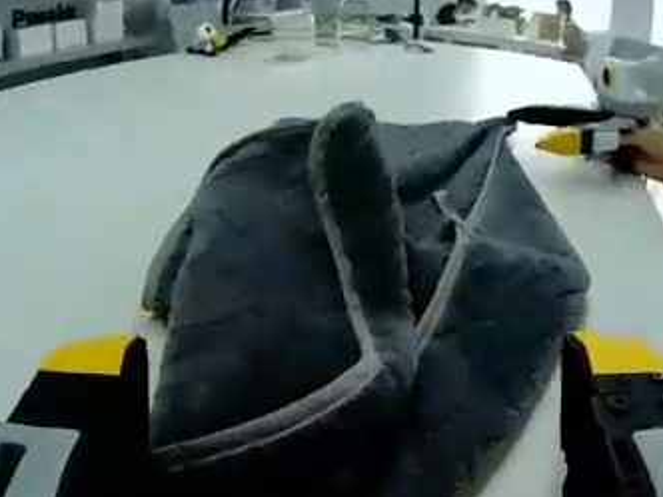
Prompt: Estimate the distance between the camera and pixel (x=640, y=26). Use millimetres. Reply in plain English.
Response: Looks like 4048 mm.

Prompt: Which of pixel (x=472, y=476) and pixel (x=48, y=318) is at the front, depth-wise? Reply in plain English.
Response: Pixel (x=472, y=476), I think.

Prompt: Along the viewing direction, how far away is pixel (x=408, y=124) (millimetres)? Reply in plain English.
Response: Close to 528 mm.

Prompt: Pixel (x=242, y=36) and pixel (x=278, y=268): which of them is farther from the lens? Reply in plain English.
Response: That would be pixel (x=242, y=36).

Prompt: From the camera, how far is pixel (x=610, y=316) (millimetres)? Reply in plain English.
Response: It's about 212 mm away.

Prompt: Measure how far pixel (x=472, y=476) and pixel (x=278, y=268) are from each other. Use millimetres. Reply in plain English.
Response: It's about 129 mm.

